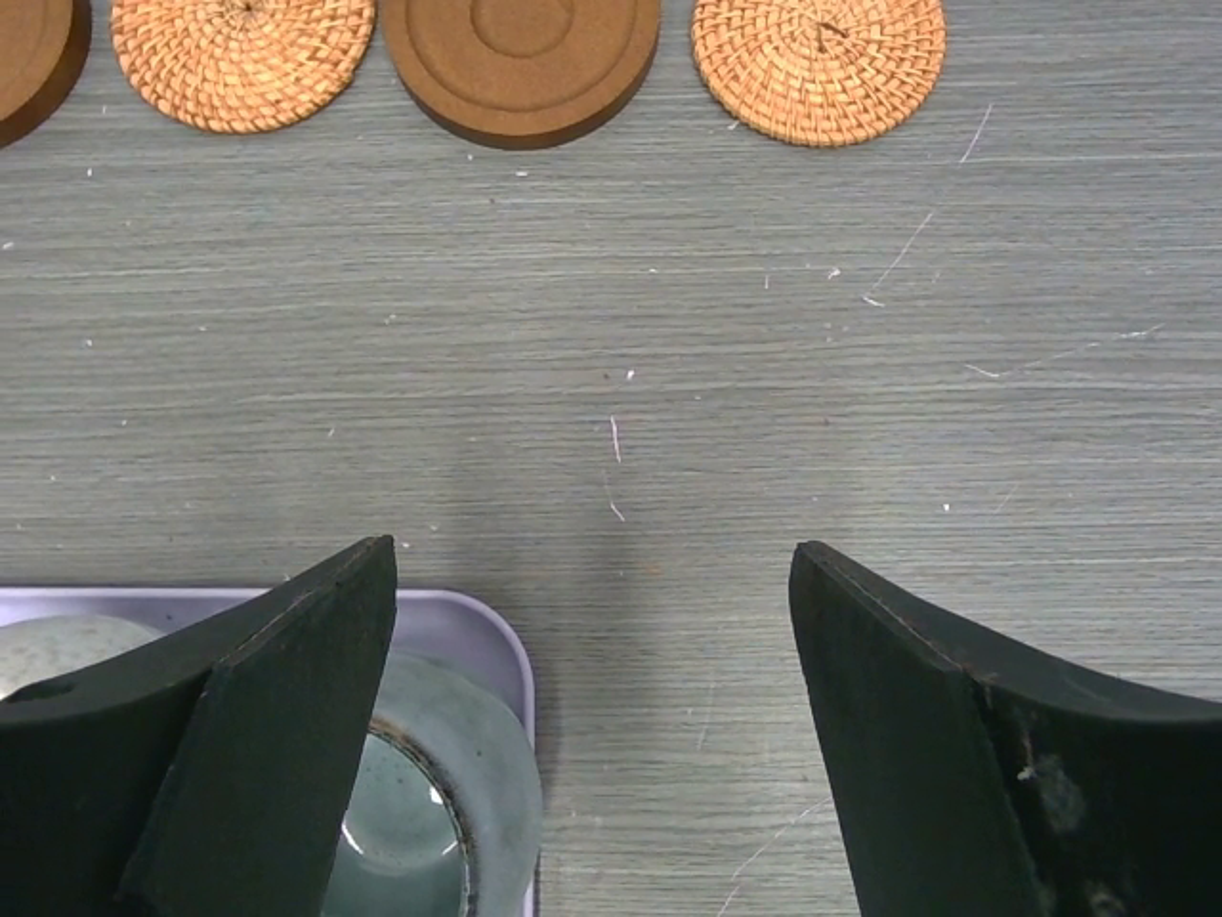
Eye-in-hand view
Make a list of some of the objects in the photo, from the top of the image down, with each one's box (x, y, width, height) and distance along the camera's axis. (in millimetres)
- woven rattan coaster: [693, 0, 252, 145], 289 mm
- woven rattan coaster: [111, 0, 265, 134], 295 mm
- brown wooden coaster: [382, 0, 279, 149], 288 mm
- purple tray: [0, 588, 535, 329], 263 mm
- gray cup: [323, 651, 219, 266], 251 mm

